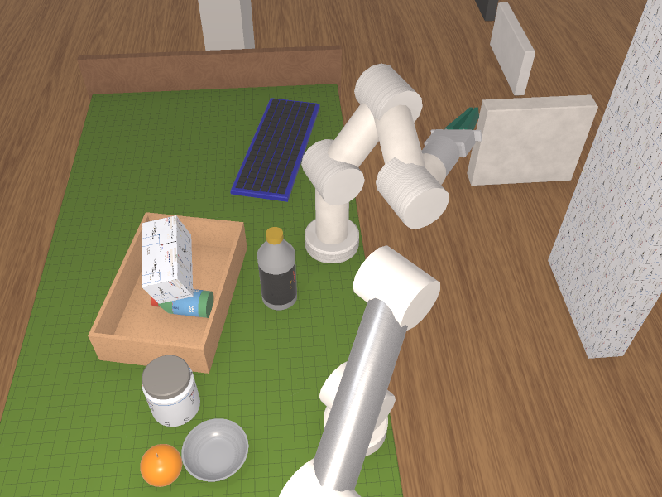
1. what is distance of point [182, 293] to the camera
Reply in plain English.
The photo places point [182, 293] at a depth of 116 centimetres.
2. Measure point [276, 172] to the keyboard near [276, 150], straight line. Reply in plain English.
The direct distance between point [276, 172] and the keyboard near [276, 150] works out to 8 centimetres.
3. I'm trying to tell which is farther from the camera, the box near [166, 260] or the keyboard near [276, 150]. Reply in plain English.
Comparing the keyboard near [276, 150] and the box near [166, 260], the more distant object is the keyboard.
